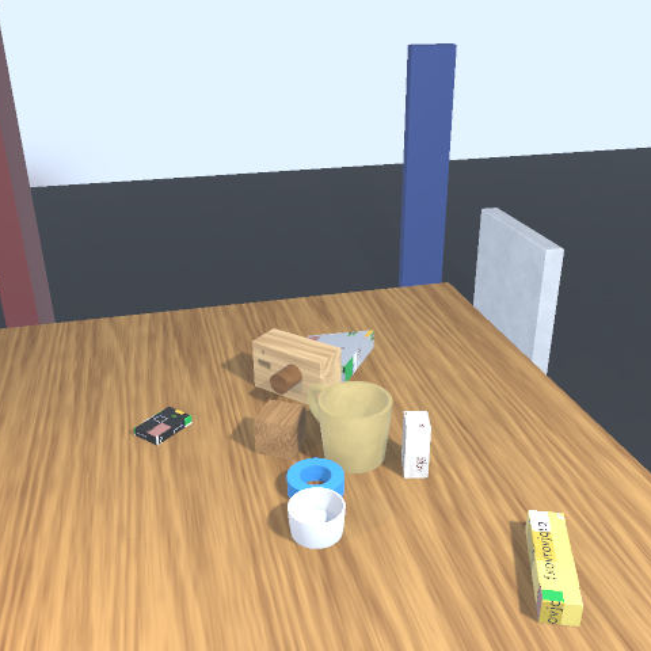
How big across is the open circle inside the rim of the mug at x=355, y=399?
7 centimeters
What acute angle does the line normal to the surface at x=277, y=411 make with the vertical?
0°
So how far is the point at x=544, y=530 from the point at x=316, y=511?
21 centimeters
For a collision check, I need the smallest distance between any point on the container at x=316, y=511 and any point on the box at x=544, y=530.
17 centimeters
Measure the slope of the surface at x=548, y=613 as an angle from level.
90°
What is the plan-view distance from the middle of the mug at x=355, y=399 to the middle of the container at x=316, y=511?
13 centimeters
